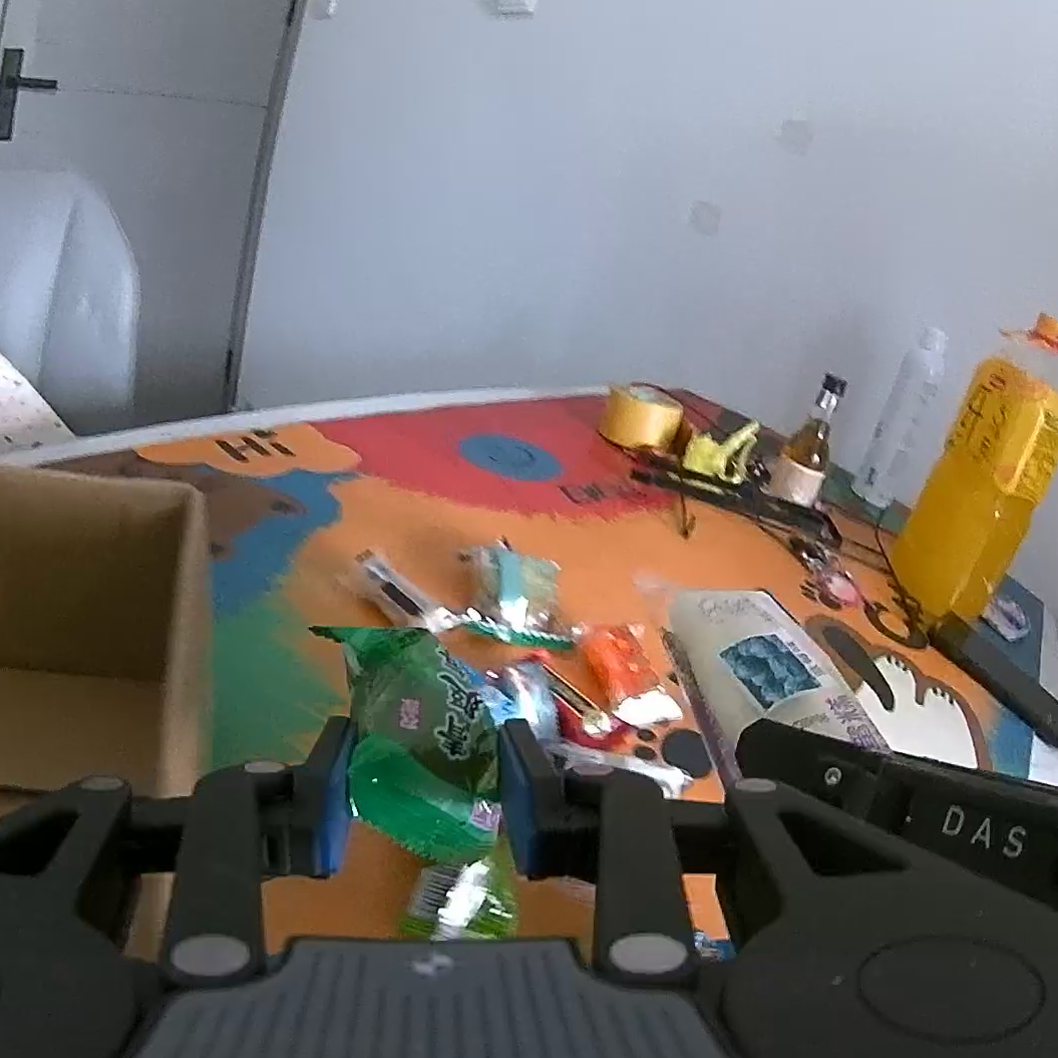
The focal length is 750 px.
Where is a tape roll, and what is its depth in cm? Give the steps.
Position in the image: (641, 417)
Edges: (604, 406), (678, 432)
Span in pixels = √((678 − 604)² + (432 − 406)²) = 78 px
Physical span ≈ 8.4 cm
Depth = focal length × physical span / span in pixels = 750 × 8.4 / 78 = 80.8 cm
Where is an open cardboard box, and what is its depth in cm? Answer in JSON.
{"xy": [17, 570], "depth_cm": 28.0}
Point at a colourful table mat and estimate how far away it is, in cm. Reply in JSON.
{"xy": [539, 530], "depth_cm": 55.6}
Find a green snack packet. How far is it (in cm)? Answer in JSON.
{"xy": [428, 731], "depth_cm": 14.7}
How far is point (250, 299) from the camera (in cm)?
213.6
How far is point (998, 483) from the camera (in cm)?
52.5
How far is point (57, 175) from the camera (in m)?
0.919
